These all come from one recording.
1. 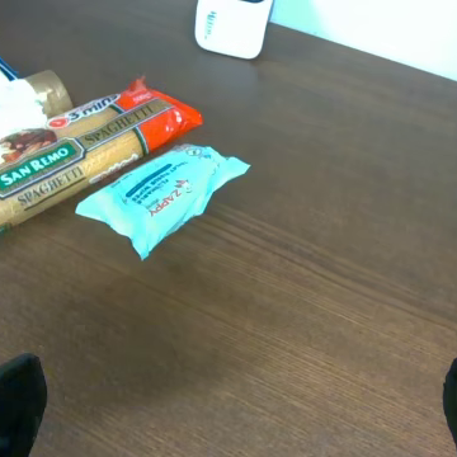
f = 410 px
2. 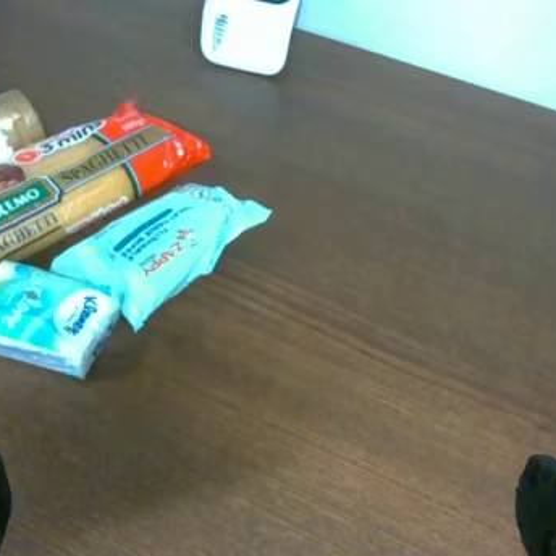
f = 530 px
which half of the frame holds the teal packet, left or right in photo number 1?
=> Left.
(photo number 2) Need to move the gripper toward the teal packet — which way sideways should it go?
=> Left.
